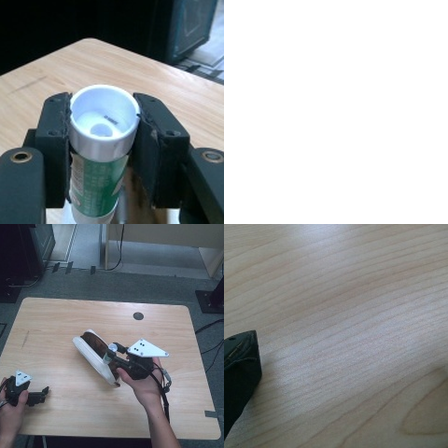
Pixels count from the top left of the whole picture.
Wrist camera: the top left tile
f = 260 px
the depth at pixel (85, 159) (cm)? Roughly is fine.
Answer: 9 centimeters.
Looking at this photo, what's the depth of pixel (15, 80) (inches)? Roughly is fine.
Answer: 20 inches.
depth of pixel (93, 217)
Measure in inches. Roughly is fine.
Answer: 6 inches.
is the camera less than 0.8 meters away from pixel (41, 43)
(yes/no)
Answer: No.
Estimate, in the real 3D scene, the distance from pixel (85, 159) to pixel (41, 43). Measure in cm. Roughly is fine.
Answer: 125 centimeters.
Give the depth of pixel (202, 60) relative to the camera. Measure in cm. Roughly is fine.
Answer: 193 centimeters.
